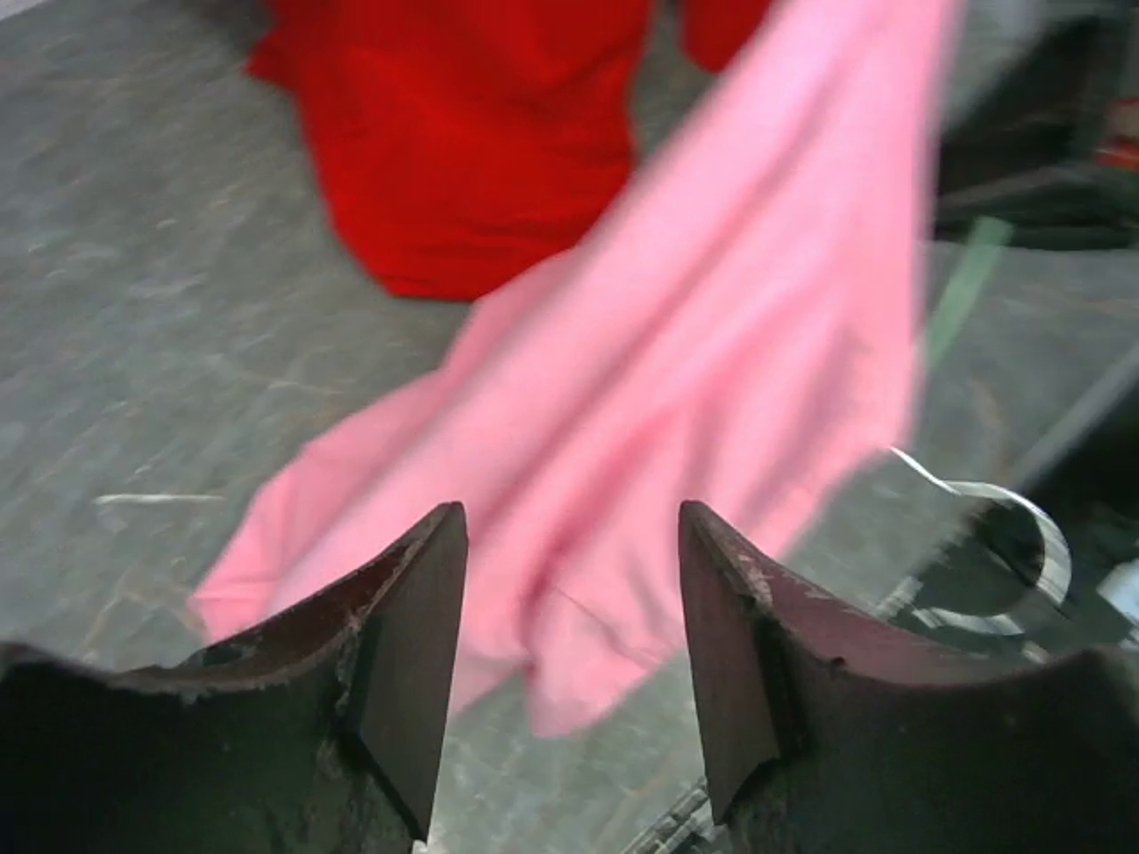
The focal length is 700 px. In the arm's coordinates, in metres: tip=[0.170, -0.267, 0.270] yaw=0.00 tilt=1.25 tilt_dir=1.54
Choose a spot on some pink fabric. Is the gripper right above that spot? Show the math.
Pink fabric: pixel (714, 354)
Spot straight below the gripper: (551, 586)
Gap right in the image ≈ 0.055 m
Gap up in the image ≈ 0.076 m
Image right, in the arm's axes = (cos(yaw), sin(yaw)) = (cos(0.00), sin(0.00)) = (1.000, 0.000)
Image up, in the arm's axes = (-sin(yaw), cos(yaw)) = (0.000, 1.000)
Move = gap right × image right + gap up × image up = 0.055 × (1.000, 0.000) + 0.076 × (0.000, 1.000) = (0.055, 0.076) m
Target = tip + move = (0.170, -0.267) + (0.055, 0.076) = (0.225, -0.191) m
Distance to move = √(0.055² + 0.076²) = 0.094 m
Lined up (within 0.02 m)? 0.094 ≥ 0.02, so no
